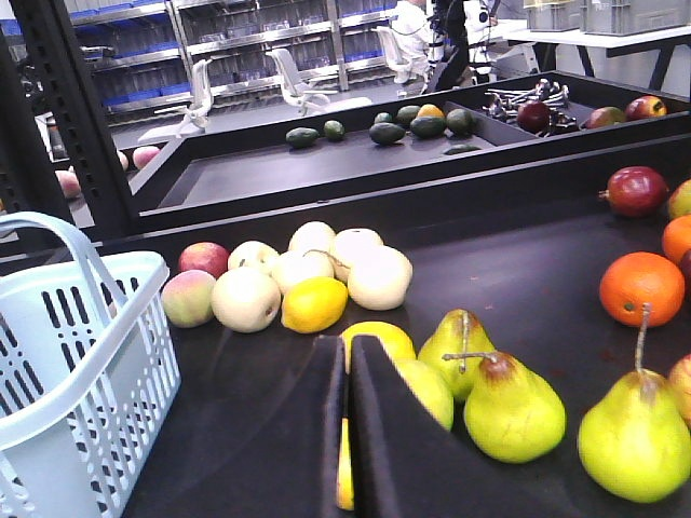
farther one between point [212, 141] and point [454, 55]: Point [454, 55].
depth at point [674, 145]: 0.88 m.
point [419, 318] depth (from camera): 0.65 m.
distance point [660, 431] to point [185, 188]: 1.21 m.
